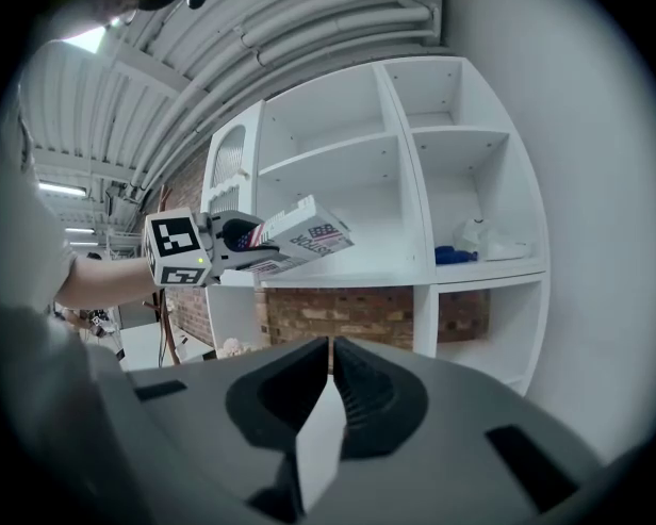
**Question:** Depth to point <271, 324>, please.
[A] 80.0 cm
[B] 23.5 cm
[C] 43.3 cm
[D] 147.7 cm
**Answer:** A

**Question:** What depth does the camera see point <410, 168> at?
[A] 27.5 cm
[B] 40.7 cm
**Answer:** A

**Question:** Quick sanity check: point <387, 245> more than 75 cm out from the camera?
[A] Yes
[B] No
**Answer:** B

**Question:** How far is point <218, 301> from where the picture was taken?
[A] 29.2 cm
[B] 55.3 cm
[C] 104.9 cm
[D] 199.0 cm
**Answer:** B

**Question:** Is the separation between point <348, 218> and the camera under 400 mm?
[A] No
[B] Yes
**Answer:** A

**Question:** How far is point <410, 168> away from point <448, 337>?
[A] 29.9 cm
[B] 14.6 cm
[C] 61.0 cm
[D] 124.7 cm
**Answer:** C

